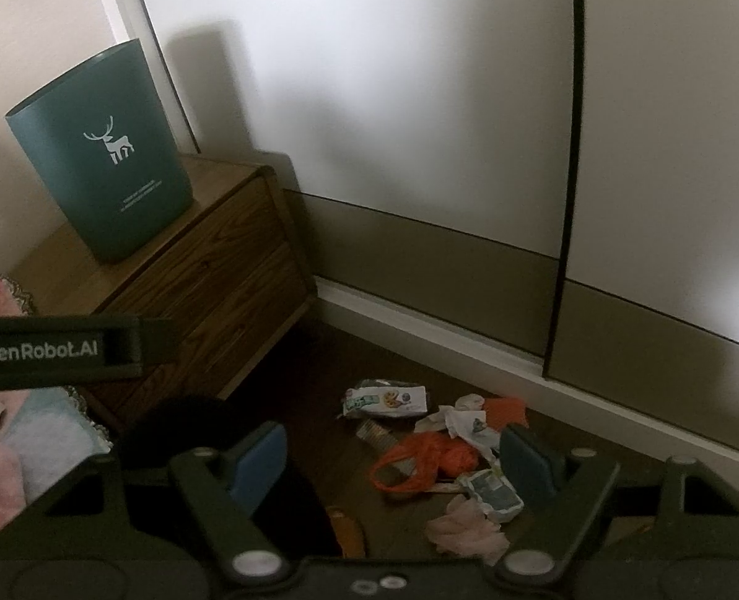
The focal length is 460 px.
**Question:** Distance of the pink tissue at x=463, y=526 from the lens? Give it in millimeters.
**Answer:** Roughly 657mm.

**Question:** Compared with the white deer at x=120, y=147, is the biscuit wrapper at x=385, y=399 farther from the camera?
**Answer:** yep

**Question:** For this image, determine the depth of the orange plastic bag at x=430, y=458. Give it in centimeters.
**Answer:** Estimated at 76.7cm.

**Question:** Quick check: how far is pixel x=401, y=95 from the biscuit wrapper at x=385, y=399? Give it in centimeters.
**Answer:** Estimated: 54.0cm.

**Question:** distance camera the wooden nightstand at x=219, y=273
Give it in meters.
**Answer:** 0.770m.

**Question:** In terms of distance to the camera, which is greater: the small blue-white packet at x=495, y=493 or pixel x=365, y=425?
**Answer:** Pixel x=365, y=425 is farther.

